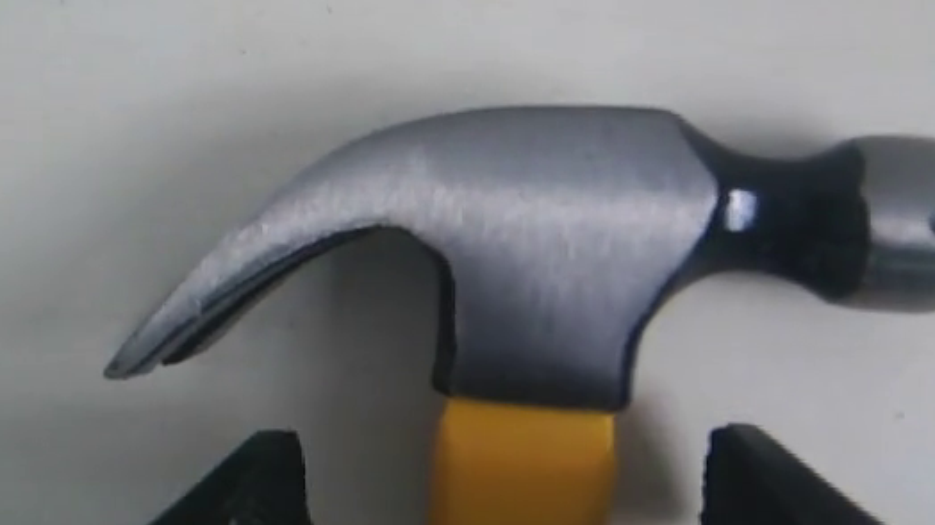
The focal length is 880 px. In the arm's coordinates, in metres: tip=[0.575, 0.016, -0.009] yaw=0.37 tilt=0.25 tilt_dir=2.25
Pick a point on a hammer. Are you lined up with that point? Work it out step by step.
Hammer: at (554, 240)
Spot straight below the gripper: (509, 496)
Gap right in the image ≈ 0.006 m
Gap up in the image ≈ 0.036 m
Image right, in the arm's axes = (cos(yaw), sin(yaw)) = (cos(0.37), sin(0.37)) = (0.932, 0.362)
Image up, in the arm's axes = (-sin(yaw), cos(yaw)) = (-0.362, 0.932)
Move = gap right × image right + gap up × image up = 0.006 × (0.932, 0.362) + 0.036 × (-0.362, 0.932) = (-0.007, 0.036) m
New position = tip + move = (0.575, 0.016) + (-0.007, 0.036) = (0.568, 0.052) m
Length of the move = √((-0.007)² + 0.036²) = 0.037 m
Lined up (within 0.02 m)? 0.037 ≥ 0.02, so no
